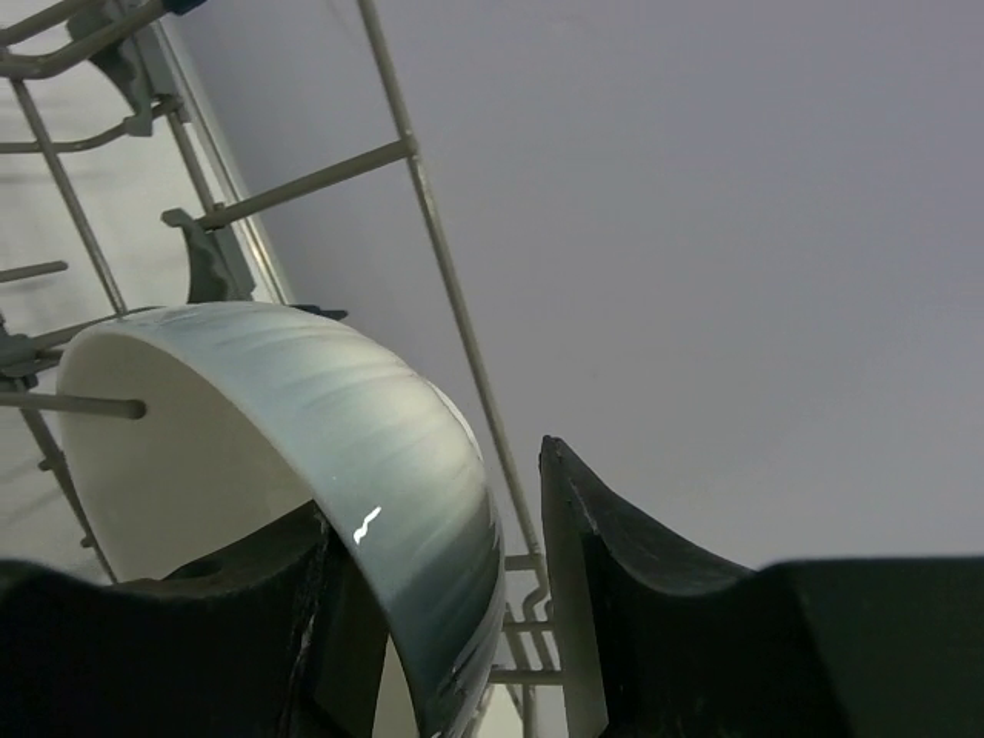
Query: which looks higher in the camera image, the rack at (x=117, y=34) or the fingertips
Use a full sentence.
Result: The rack at (x=117, y=34) is higher in the camera image.
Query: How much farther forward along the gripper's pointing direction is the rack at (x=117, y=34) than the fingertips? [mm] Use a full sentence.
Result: Depth-wise, along the approach, the rack at (x=117, y=34) lies in front of the fingers by 126mm.
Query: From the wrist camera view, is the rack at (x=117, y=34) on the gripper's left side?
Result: Yes.
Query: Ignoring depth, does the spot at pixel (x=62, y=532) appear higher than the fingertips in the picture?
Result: No.
